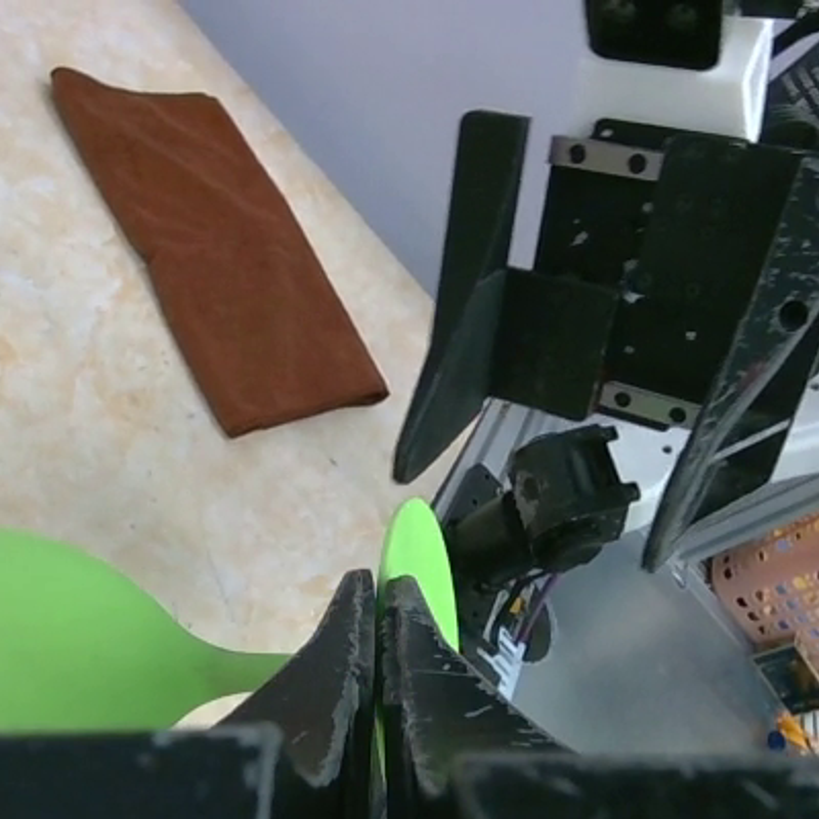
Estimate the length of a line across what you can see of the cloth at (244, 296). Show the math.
Physical size ≈ 28.7 cm
Edge pixels: (134, 92), (308, 415)
Size in pixels = √((308 - 134)² + (415 - 92)²) = 367 px
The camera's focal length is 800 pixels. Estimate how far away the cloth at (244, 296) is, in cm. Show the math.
Distance = focal length · physical size / size in pixels = 800 · 28.7 / 367 = 62.6 cm
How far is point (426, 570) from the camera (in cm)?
16.2
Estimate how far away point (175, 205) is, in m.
0.582
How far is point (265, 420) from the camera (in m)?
0.549
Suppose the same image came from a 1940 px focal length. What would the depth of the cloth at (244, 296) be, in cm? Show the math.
Distance = focal length · physical size / size in pixels = 1940 · 28.7 / 367 = 151.7 cm
